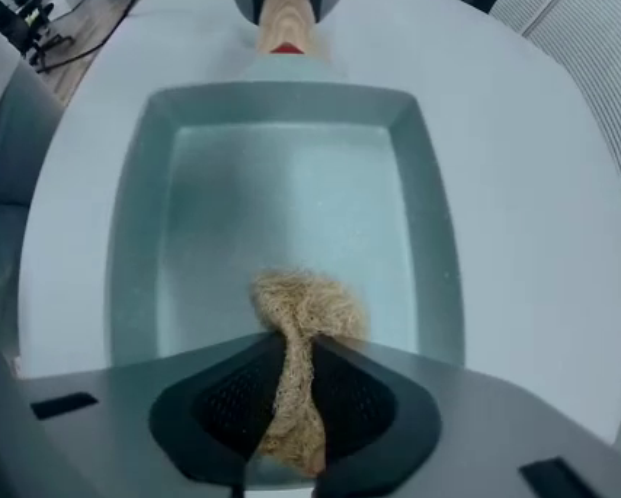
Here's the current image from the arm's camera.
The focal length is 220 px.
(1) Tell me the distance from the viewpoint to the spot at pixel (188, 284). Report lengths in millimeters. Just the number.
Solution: 112
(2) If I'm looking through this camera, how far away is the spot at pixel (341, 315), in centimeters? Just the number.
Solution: 11.3
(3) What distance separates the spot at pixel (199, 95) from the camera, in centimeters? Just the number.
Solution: 10.2
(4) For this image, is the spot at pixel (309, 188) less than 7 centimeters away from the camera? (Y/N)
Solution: N
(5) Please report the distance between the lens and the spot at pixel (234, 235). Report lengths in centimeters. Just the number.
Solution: 11.9
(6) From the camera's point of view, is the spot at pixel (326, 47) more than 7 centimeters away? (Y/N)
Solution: Y
